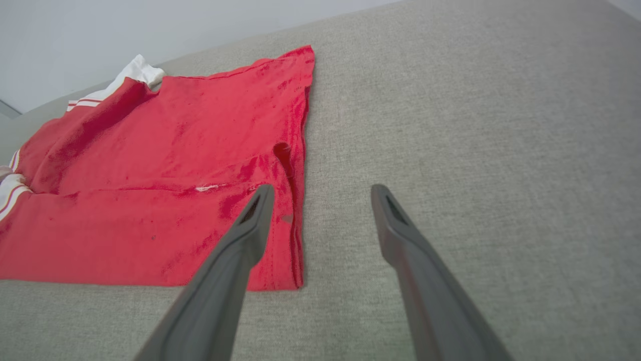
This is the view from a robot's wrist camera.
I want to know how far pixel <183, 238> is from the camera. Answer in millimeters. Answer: 172
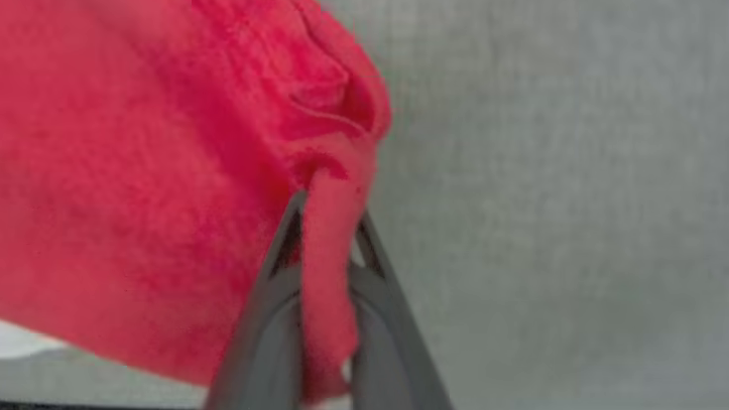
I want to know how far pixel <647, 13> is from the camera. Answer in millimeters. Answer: 146
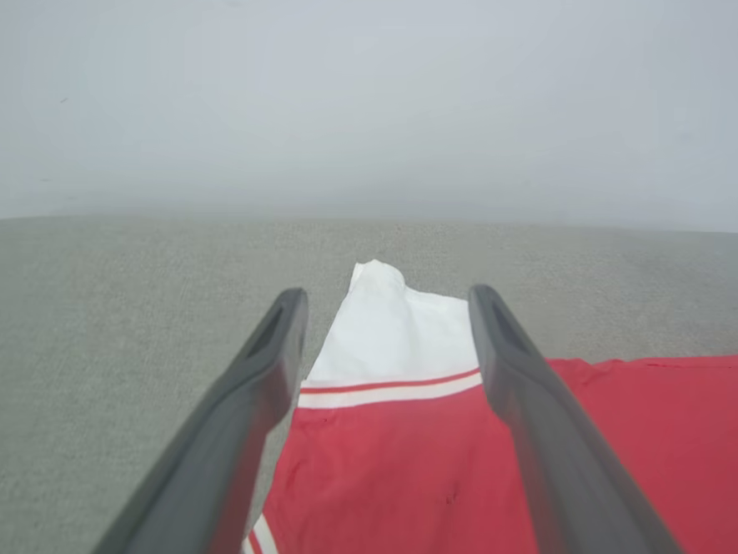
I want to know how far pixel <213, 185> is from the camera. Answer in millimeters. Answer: 592
